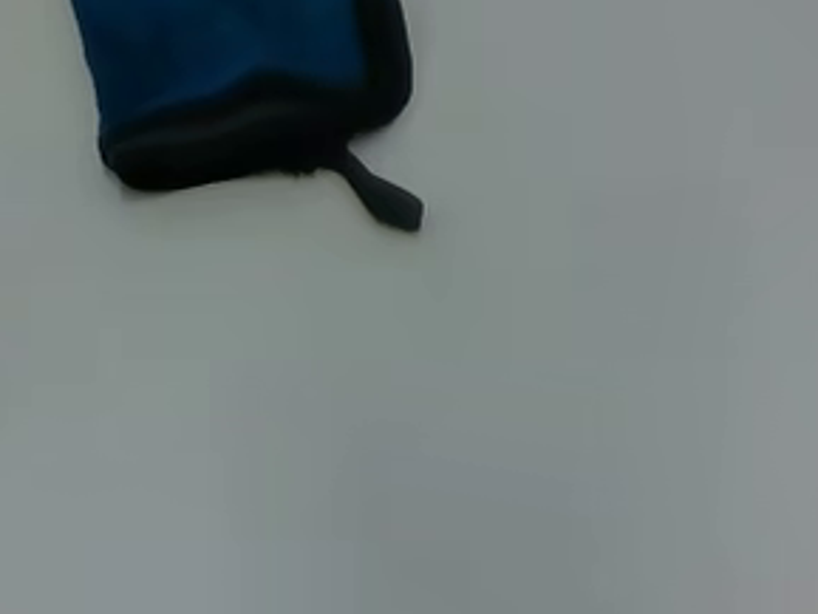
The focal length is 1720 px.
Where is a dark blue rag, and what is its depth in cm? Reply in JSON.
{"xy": [244, 32], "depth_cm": 58.7}
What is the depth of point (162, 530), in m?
0.51
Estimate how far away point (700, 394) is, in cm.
52.4
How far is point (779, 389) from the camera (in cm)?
52.4
